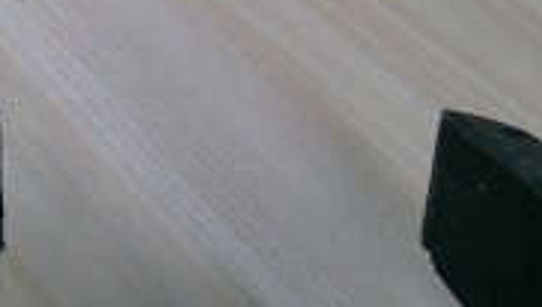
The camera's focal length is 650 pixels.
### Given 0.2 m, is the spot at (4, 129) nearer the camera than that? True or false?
True

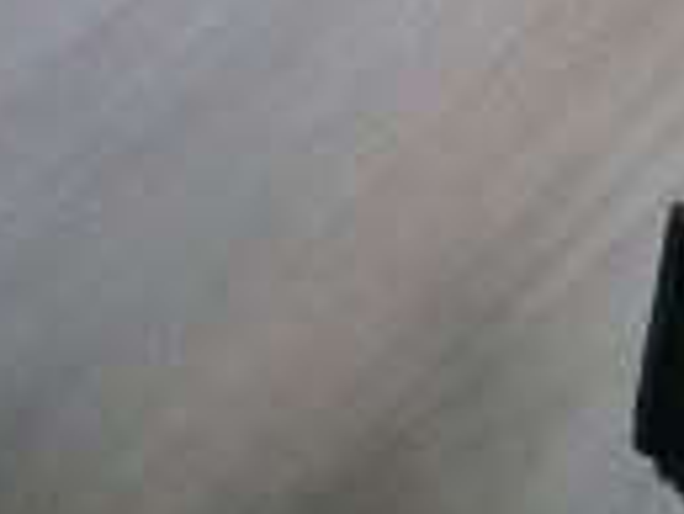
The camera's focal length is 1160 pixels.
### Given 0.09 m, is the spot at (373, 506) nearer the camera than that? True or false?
False

